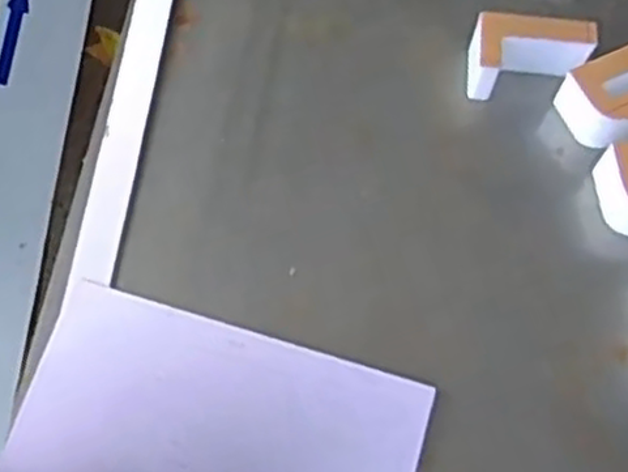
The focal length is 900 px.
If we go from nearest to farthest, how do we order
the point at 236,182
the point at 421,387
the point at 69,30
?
the point at 421,387
the point at 236,182
the point at 69,30

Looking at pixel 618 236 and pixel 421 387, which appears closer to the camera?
pixel 421 387

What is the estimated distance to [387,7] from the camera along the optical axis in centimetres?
69.1

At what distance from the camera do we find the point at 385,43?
67.9 centimetres

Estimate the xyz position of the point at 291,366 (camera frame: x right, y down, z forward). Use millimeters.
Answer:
(-14, 84, 573)

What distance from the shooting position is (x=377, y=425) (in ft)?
1.815

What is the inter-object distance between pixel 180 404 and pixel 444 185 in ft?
0.781

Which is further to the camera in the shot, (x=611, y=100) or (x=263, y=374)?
(x=611, y=100)

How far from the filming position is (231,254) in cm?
60.5

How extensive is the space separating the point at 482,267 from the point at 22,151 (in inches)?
40.97

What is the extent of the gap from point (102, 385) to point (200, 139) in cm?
18.6

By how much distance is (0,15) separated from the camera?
1.491m

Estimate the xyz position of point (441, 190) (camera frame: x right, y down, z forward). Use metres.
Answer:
(0.090, -0.032, 0.633)

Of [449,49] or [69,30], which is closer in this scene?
[449,49]

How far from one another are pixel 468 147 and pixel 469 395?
0.182 metres

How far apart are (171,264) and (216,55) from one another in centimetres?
17.0

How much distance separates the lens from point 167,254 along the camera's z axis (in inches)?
23.59

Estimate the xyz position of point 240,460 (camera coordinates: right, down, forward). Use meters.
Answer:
(-0.045, 0.138, 0.549)

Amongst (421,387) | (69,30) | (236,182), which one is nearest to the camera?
(421,387)

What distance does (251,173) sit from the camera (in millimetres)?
633

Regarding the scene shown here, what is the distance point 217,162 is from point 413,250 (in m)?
0.150

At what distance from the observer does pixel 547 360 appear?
1.942ft

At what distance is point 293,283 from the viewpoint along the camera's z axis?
59.9 cm
